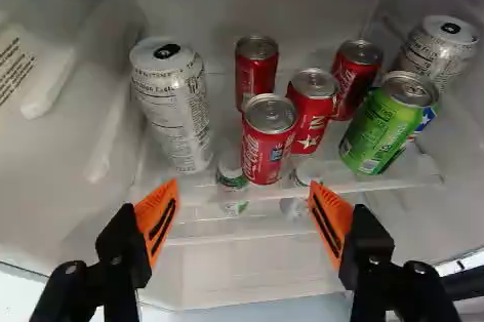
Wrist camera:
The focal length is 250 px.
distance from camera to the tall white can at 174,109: 0.224 m
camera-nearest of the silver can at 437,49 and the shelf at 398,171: The silver can
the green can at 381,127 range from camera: 0.250 m
